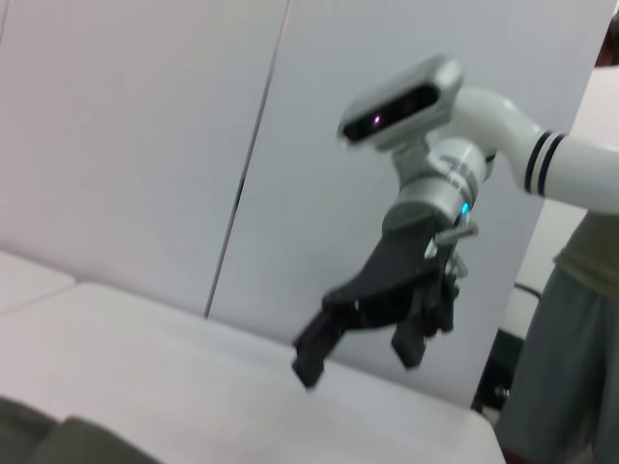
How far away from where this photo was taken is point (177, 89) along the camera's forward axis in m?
0.79

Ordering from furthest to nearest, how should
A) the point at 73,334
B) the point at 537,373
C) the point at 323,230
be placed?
the point at 537,373 > the point at 323,230 > the point at 73,334

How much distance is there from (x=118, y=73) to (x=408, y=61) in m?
0.38

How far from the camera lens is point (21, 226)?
0.85m

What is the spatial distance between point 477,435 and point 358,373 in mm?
166

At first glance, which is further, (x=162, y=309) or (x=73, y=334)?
(x=162, y=309)

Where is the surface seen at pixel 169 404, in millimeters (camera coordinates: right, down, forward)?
(-129, 164, 575)

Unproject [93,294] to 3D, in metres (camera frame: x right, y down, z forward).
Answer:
(-0.282, 0.079, 0.799)

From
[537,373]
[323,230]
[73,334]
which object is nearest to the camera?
[73,334]

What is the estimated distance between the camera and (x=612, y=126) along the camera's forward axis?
172.3cm

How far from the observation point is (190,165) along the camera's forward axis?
2.645 feet

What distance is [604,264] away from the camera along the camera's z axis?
34.00 inches

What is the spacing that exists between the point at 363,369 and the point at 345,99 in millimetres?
367

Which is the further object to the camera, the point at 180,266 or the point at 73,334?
the point at 180,266

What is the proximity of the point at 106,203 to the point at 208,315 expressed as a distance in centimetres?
21.2

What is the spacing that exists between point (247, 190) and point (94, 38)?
0.937 feet

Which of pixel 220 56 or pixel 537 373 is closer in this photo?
pixel 220 56

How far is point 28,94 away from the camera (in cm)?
81.7

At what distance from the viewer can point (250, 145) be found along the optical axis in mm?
791

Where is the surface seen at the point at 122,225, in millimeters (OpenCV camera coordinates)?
(-254, -14, 832)

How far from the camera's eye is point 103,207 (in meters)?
0.83

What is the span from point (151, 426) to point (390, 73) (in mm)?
502

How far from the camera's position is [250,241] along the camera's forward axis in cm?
81.3
